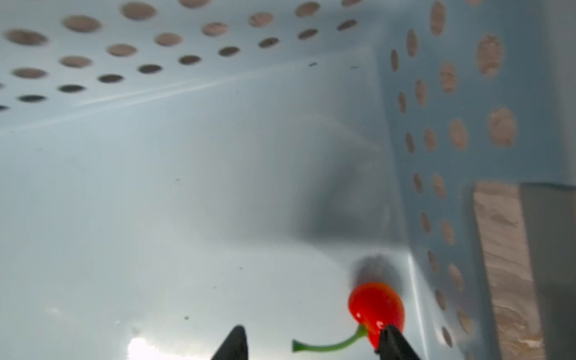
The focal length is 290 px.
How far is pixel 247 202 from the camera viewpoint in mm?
130

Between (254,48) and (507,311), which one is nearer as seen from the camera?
(254,48)

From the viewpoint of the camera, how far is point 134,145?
0.132 metres

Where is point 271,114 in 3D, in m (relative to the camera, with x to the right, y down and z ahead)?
(-0.007, -0.027, 0.127)

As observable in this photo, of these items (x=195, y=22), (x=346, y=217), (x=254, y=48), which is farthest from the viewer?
(x=346, y=217)

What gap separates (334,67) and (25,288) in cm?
16.5

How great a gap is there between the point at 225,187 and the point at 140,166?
0.038 metres

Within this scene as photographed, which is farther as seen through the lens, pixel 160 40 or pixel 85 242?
pixel 85 242

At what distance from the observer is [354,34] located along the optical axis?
0.354 ft

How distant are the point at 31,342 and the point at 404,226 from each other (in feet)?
0.578

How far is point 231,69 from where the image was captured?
120mm

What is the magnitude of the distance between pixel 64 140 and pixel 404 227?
0.153m

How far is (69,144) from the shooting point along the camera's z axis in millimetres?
134

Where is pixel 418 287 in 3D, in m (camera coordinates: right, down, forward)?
(0.061, 0.047, 0.127)

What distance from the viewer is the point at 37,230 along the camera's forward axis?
0.138m

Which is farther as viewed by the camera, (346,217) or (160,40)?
(346,217)

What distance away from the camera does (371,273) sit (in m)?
0.130

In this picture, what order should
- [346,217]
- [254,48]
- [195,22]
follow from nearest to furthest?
[195,22] → [254,48] → [346,217]

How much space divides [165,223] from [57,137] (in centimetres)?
5.6

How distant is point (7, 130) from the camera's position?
5.28 inches

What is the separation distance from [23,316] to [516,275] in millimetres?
230

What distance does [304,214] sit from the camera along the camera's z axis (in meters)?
0.129

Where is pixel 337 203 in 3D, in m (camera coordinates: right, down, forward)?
(0.023, 0.010, 0.128)
